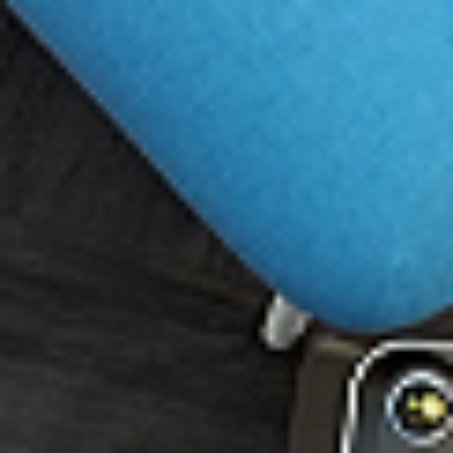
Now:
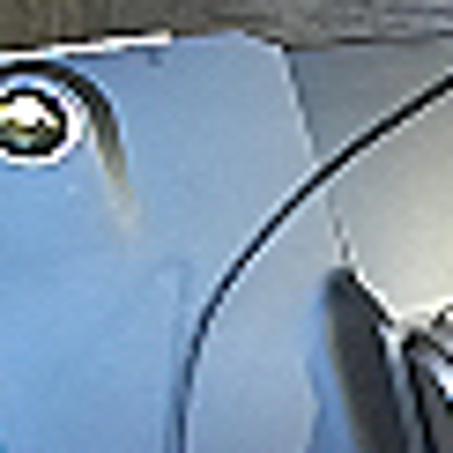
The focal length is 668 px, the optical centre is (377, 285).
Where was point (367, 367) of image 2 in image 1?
out of view
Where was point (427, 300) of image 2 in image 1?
out of view
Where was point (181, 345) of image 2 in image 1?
out of view
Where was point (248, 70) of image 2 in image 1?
out of view
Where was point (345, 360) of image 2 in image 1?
out of view
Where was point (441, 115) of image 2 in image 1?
out of view
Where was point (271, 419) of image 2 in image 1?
out of view
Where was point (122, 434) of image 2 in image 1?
out of view
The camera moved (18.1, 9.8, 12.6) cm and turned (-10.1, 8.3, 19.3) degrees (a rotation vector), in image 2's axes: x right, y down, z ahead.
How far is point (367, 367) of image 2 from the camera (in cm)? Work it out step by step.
Match in image 1: out of view, so can't triangulate
Depth ~ 40.7 cm
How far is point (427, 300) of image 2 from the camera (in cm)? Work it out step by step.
Match in image 1: out of view, so can't triangulate
Depth ~ 48.5 cm
